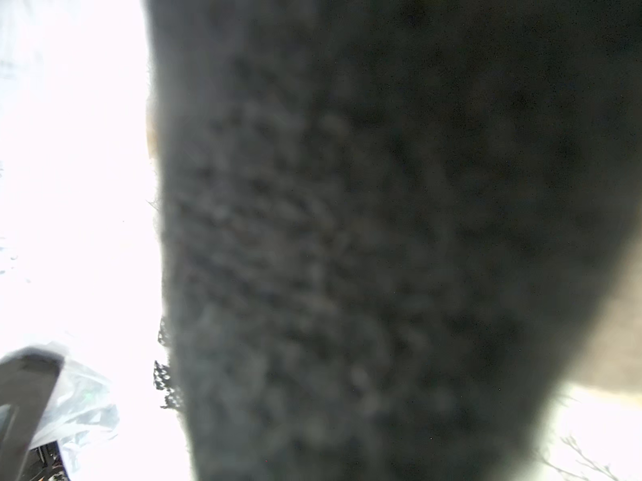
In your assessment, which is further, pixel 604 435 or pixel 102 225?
pixel 102 225

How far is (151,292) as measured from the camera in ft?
0.925

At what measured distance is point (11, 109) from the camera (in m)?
0.456

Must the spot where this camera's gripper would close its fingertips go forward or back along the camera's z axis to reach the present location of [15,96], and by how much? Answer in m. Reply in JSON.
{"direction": "forward", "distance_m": 0.337}

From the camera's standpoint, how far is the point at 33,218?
486mm

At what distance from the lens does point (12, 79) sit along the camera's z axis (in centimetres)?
42.4

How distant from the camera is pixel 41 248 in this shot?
48.4cm

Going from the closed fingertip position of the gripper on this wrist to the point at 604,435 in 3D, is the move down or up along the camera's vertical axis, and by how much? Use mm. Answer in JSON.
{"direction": "down", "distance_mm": 19}

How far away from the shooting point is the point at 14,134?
0.469 m

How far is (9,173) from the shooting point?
1.581 feet

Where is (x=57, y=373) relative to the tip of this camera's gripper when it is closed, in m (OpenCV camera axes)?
(-0.103, -0.001, 0.009)

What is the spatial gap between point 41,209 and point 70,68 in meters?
0.280

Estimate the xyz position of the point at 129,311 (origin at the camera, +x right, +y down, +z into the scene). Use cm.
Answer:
(-23.5, 8.1, 32.0)

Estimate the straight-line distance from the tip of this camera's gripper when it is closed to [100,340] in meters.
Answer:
0.453

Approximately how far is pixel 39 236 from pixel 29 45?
302 millimetres

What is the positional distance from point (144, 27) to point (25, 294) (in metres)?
0.644

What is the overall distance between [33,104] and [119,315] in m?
0.339

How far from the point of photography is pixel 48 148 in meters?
0.386

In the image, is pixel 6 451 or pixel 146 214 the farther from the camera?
pixel 146 214

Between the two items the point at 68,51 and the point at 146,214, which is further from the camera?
the point at 68,51

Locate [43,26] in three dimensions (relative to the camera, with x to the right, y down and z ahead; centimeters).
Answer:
(-35.2, -25.4, 32.5)

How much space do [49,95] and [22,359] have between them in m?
0.429

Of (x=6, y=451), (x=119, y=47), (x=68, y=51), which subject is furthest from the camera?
(x=68, y=51)

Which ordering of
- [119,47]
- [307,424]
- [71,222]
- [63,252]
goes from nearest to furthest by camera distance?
[307,424]
[119,47]
[71,222]
[63,252]

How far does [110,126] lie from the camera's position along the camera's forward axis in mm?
273

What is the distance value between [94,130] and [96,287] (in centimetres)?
20.2

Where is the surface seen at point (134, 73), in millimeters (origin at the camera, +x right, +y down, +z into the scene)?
(-169, -141, 236)
